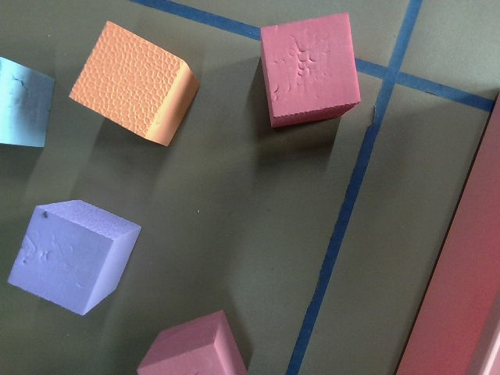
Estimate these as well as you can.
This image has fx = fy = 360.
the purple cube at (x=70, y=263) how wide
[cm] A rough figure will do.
8 cm
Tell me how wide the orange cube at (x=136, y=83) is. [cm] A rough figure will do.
8 cm
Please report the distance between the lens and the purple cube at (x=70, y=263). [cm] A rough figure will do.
25 cm
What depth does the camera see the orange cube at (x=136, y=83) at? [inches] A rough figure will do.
10 in
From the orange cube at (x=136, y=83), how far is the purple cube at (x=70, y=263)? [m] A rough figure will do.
0.13 m
